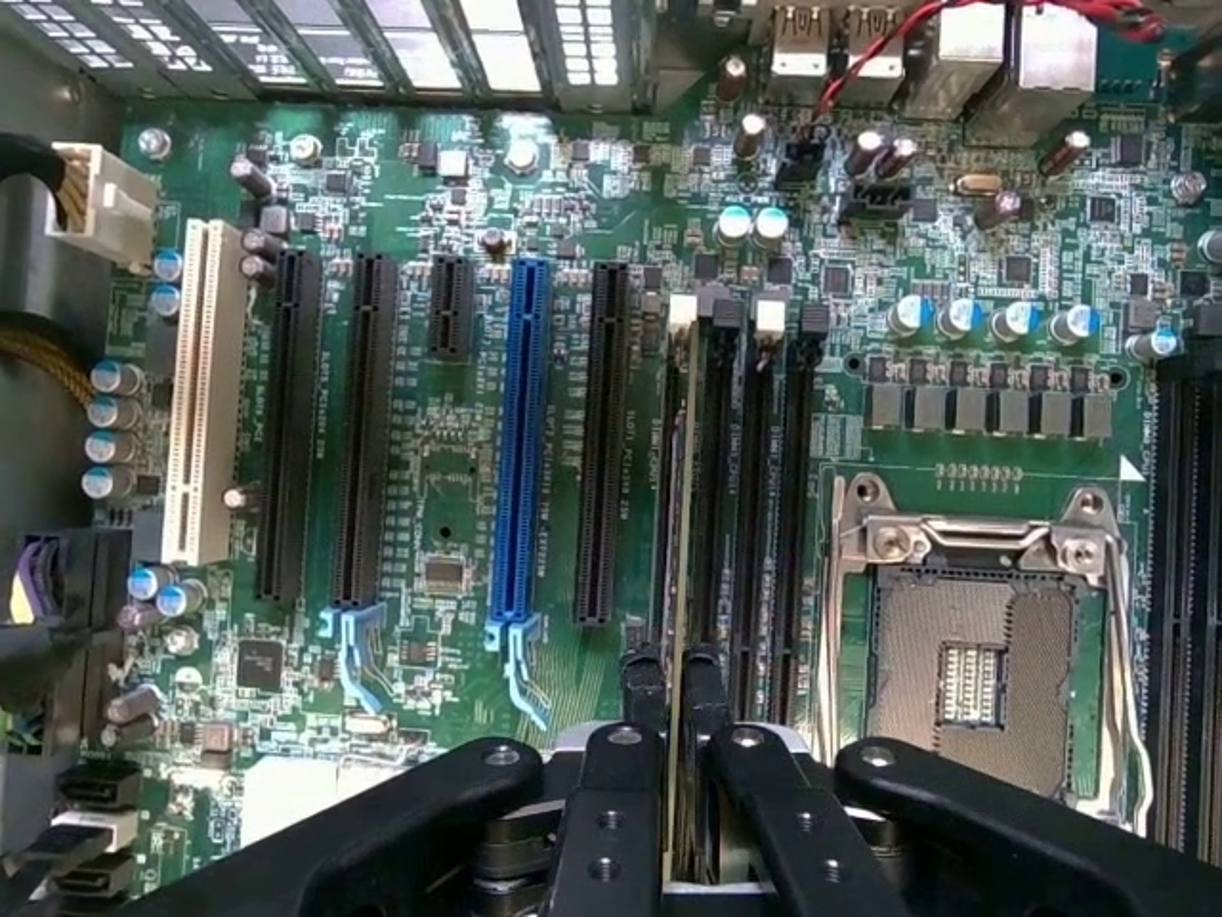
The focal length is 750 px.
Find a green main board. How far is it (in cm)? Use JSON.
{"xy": [428, 495], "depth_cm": 19.7}
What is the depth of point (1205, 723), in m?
0.183
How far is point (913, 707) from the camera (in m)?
0.187
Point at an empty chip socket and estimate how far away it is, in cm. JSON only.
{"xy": [974, 669], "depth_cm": 18.7}
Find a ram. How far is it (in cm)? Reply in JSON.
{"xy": [678, 554], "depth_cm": 18.3}
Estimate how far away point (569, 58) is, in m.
0.173
